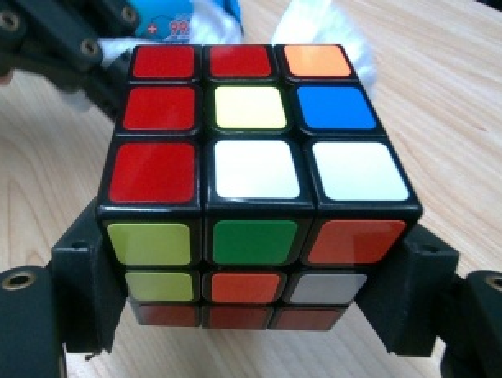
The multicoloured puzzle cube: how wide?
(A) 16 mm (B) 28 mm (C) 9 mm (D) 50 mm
D
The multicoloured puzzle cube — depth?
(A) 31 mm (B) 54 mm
B
